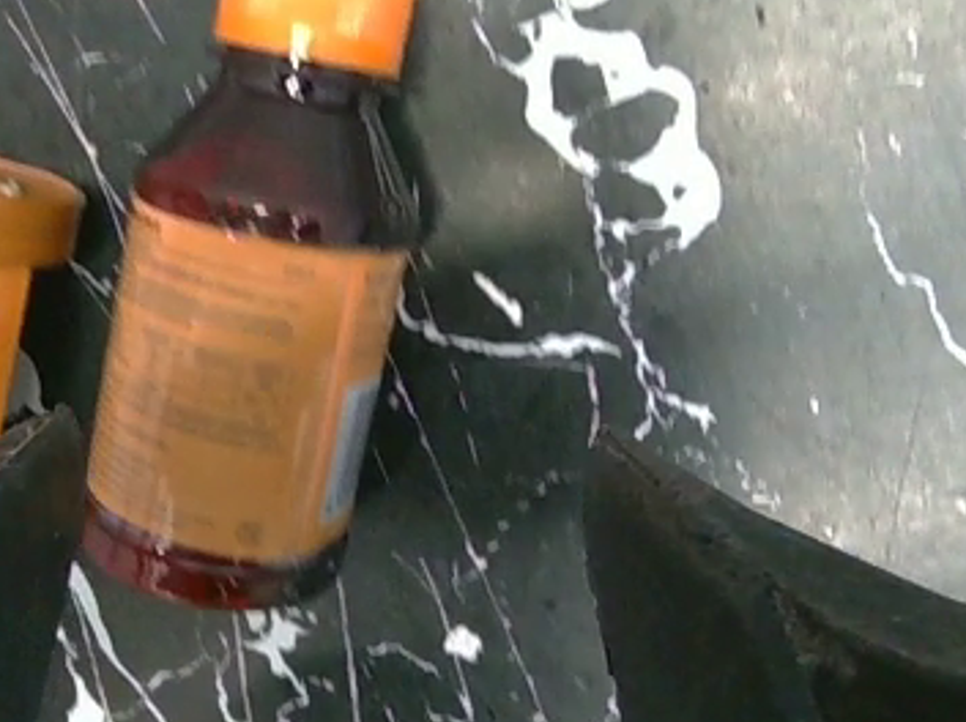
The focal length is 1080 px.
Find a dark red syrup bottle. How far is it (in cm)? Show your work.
Position in the image: (250, 332)
Endpoints: (128, 238), (398, 307)
Size in the image = sqrt((398 - 128)^2 + (307 - 238)^2) = 279 px
Physical size ≈ 4.2 cm
Distance = focal length * physical size / size in the image = 1080 * 4.2 / 279 = 16.3 cm
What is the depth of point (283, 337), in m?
0.154
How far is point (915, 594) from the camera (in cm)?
8.7
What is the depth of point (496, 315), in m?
0.186
